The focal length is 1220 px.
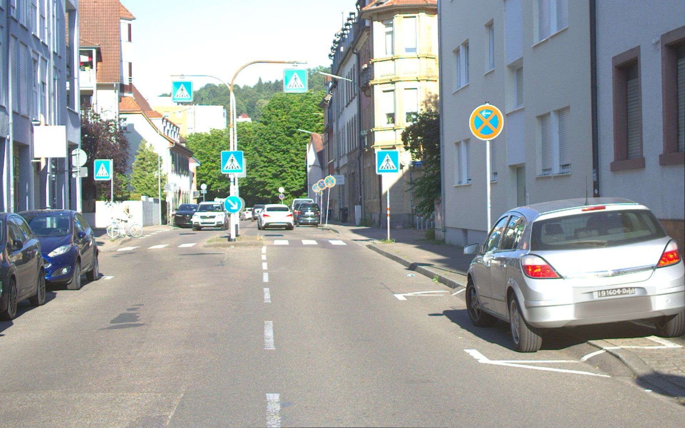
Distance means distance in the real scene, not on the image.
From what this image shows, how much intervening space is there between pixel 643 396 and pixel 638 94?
1087cm

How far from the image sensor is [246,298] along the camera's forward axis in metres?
19.4

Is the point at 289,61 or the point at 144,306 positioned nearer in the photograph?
the point at 144,306

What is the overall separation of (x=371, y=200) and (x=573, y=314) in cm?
6368

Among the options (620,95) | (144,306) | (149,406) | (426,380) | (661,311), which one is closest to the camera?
(149,406)

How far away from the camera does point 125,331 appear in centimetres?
1482

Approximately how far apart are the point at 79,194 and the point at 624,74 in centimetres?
3106

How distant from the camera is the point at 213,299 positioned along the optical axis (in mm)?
19371

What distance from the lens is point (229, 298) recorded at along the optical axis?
63.6 feet

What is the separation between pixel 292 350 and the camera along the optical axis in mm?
12594

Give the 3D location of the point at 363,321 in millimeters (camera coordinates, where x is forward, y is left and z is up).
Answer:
(15781, -301, -1439)

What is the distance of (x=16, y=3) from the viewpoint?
3499 cm

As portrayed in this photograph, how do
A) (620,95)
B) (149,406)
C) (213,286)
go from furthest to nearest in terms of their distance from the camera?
(213,286) → (620,95) → (149,406)

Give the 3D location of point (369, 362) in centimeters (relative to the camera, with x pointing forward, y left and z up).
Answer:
(1168, -28, -146)

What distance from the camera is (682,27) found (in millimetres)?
16902

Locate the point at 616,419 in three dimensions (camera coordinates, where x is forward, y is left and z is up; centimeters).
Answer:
(868, -196, -148)

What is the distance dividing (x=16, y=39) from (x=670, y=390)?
28.4 meters

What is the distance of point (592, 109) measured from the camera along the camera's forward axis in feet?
73.3

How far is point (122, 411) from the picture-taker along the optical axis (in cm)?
898

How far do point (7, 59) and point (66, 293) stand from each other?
14424mm

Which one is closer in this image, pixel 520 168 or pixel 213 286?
pixel 213 286

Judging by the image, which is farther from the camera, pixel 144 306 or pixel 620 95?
pixel 620 95

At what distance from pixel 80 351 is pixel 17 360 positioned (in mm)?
728
